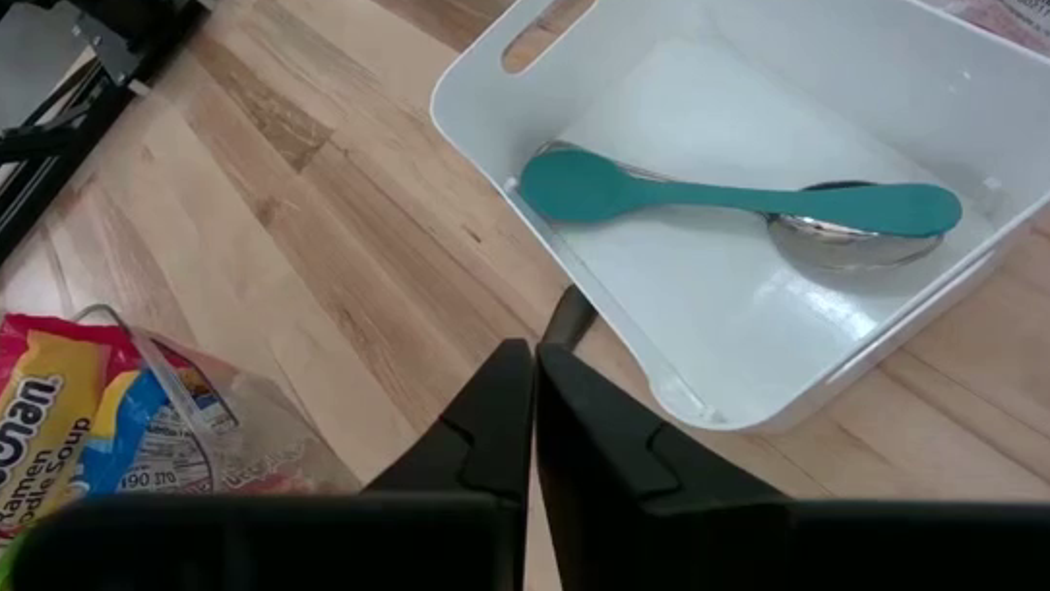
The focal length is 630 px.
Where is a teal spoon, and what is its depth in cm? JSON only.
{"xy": [580, 190], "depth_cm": 30.3}
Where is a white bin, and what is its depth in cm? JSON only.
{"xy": [752, 72], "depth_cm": 29.4}
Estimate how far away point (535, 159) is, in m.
0.319
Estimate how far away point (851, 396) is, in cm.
23.1
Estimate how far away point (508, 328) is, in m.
0.314
